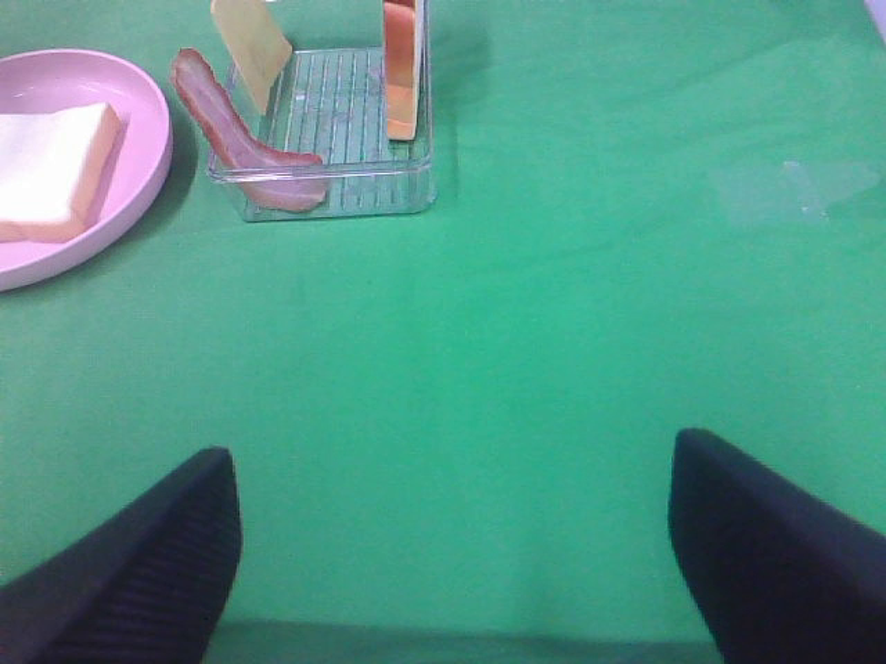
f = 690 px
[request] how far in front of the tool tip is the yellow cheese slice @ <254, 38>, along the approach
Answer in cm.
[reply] Depth-wise, along the approach, the yellow cheese slice @ <254, 38> lies in front of the fingers by 41 cm.
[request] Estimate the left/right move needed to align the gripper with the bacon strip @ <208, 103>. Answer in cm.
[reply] Laterally, the bacon strip @ <208, 103> lies away from the gripper tips by 13 cm left.
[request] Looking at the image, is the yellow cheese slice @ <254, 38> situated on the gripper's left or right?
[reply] To line up with the yellow cheese slice @ <254, 38>, the gripper must shift left.
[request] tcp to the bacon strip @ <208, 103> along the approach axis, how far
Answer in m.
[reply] Projected onto the approach axis, the distance from the fingertips to the bacon strip @ <208, 103> comes to 0.31 m.
